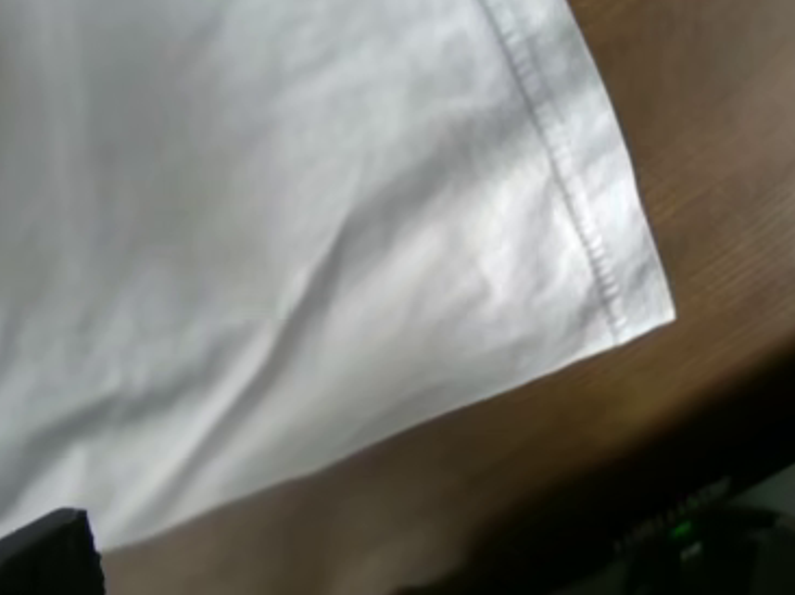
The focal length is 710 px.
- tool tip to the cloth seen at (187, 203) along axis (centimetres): 14.1
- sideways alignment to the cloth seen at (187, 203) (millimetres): left: 76
